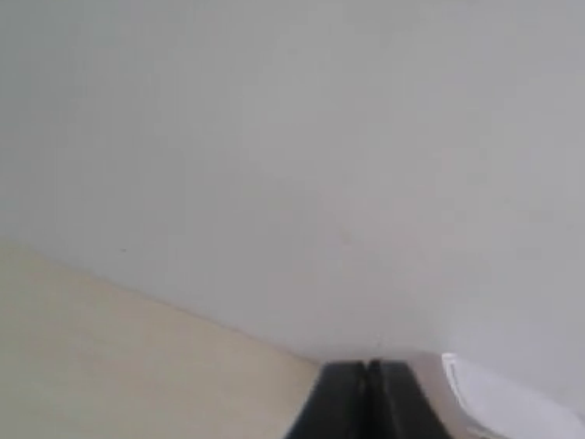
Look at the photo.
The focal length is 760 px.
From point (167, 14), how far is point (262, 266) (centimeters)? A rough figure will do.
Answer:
roughly 23 centimeters
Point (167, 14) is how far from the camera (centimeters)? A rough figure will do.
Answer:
roughly 62 centimeters
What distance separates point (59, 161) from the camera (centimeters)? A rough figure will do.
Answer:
roughly 66 centimeters
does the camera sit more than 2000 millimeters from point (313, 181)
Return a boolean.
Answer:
false
